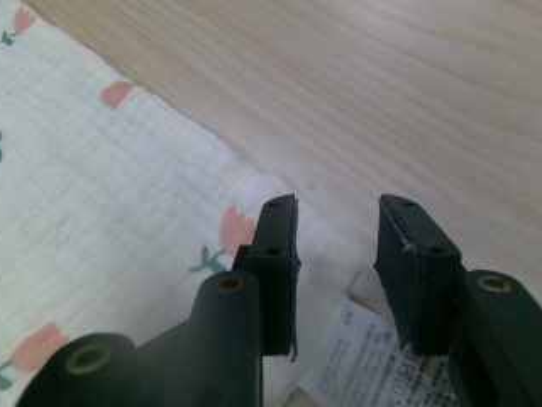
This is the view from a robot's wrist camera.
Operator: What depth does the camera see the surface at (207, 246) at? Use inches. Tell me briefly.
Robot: 5 inches from the camera.
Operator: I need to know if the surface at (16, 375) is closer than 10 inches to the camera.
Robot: Yes.
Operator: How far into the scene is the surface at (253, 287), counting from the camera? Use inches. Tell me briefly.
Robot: Roughly 3 inches.
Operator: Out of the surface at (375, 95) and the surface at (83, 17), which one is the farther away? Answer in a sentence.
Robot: The surface at (83, 17) is the farther one.
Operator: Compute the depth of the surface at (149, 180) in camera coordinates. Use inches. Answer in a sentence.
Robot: The surface at (149, 180) sits about 6 inches away.
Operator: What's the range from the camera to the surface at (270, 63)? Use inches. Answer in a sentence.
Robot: I'd say 7 inches.
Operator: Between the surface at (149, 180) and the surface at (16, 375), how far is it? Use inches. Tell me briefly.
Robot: About 3 inches, straight-line.
